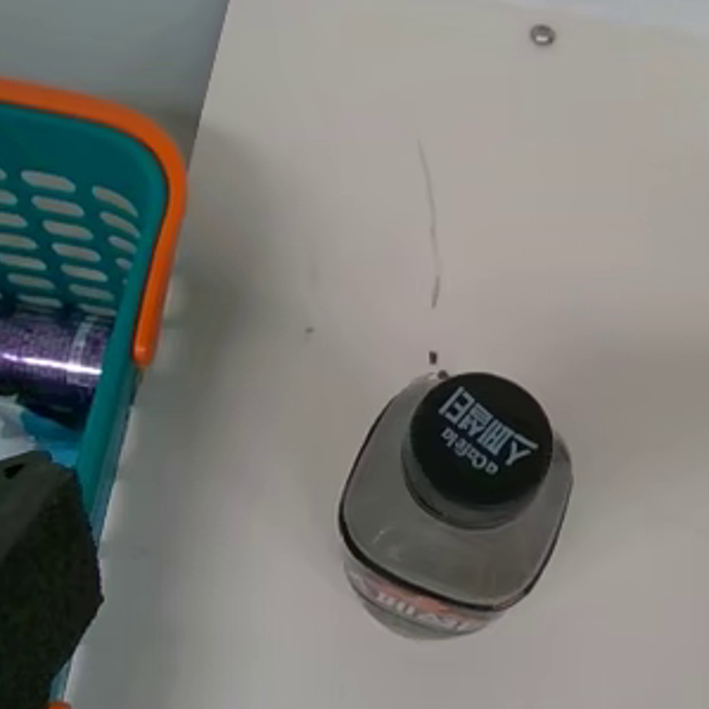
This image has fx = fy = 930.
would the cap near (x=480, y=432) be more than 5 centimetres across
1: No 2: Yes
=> 1
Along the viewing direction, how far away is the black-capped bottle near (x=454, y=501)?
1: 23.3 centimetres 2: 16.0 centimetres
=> 1
